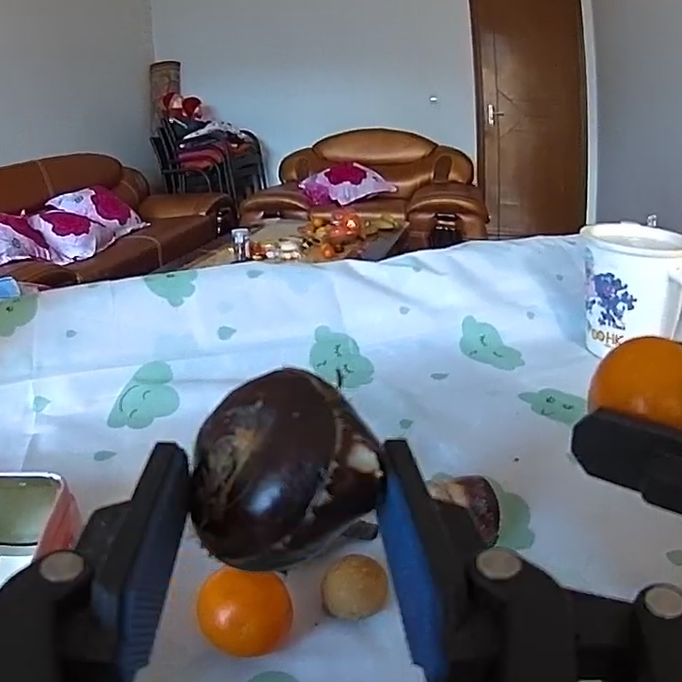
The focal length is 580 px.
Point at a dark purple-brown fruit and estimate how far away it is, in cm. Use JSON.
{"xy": [288, 467], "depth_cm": 10.2}
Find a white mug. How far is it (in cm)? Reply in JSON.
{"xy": [637, 277], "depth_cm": 36.0}
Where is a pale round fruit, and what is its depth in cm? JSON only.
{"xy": [356, 586], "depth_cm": 19.5}
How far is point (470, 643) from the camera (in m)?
0.07
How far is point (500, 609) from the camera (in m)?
0.07
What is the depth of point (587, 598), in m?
0.07
